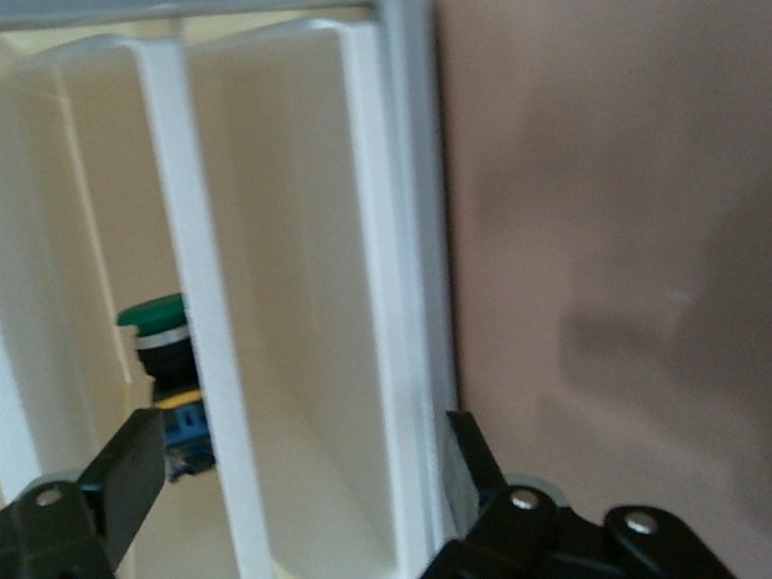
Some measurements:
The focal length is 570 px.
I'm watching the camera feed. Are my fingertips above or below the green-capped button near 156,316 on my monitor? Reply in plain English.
In the camera image, the fingertips are below the green-capped button near 156,316.
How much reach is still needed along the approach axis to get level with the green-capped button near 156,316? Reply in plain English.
The green-capped button near 156,316 lies ahead of the gripper tips, along the gripper axis, by 10.8 centimeters.
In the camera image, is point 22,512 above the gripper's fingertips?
No.
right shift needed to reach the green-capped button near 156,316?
no
